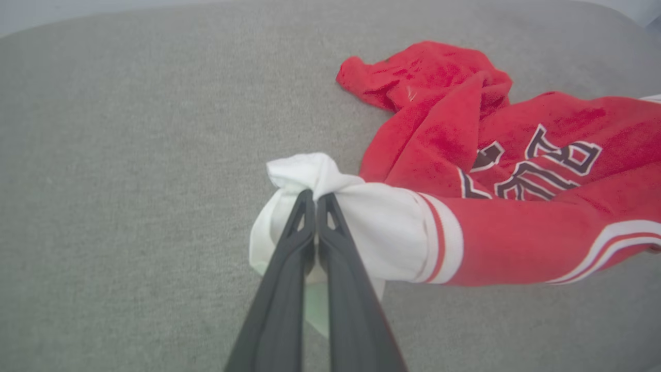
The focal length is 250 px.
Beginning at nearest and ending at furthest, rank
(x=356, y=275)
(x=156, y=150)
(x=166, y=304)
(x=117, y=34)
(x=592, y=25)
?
(x=356, y=275), (x=166, y=304), (x=156, y=150), (x=117, y=34), (x=592, y=25)

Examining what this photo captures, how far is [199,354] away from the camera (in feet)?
0.523

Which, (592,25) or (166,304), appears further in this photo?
(592,25)

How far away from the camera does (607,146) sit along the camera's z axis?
0.189 metres

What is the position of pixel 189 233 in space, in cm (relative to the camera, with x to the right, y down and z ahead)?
(-10.3, 4.1, 18.5)

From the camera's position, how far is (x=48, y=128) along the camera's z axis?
218 mm

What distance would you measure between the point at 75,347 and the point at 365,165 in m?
0.234

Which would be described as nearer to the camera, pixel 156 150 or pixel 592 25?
pixel 156 150

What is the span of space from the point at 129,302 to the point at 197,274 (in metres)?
0.047

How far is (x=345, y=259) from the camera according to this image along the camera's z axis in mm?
69

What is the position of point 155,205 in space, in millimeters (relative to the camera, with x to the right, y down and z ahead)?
(-133, 21, 192)

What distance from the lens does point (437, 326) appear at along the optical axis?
17.9cm

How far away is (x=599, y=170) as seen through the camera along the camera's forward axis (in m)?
0.189

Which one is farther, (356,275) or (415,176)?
(415,176)

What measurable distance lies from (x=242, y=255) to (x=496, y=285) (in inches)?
7.66

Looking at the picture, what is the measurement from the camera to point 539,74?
293mm

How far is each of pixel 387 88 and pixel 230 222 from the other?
177 mm

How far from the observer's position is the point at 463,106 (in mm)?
189

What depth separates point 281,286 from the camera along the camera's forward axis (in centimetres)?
6.2

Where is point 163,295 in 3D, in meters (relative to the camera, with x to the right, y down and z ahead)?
(-0.113, 0.080, 0.169)

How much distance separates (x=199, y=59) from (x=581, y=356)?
1.424 ft

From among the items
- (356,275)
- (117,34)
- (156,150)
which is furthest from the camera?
(117,34)
